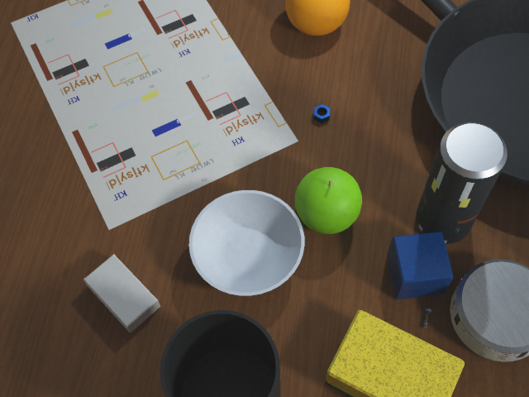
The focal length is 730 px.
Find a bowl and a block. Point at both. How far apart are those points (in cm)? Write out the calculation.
Bowl: at (246, 242), depth ~ 69.0 cm
Block: at (419, 265), depth ~ 63.1 cm
Difference in the image plane ~ 15.2 cm
Depth difference = 69.0 - 63.1 = 5.9 cm
Straight-line distance = sqrt(difference in the image plane**2 + depth difference**2) = sqrt(15.2**2 + 5.9**2) = 16.3 cm
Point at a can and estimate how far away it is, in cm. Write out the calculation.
Pixel: (460, 179)
Edge pixels: (432, 168), (487, 195)
Span in the image = sqrt((487 - 432)**2 + (195 - 168)**2) = 61 px
Real span ~ 5.1 cm
Distance = focal length * real span / span in the image = 730 * 5.1 / 61 = 61.0 cm
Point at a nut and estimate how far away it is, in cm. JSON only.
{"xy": [321, 117], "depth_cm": 74.8}
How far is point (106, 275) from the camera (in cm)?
66.3
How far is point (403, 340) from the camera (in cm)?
60.9
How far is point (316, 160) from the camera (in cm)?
73.4
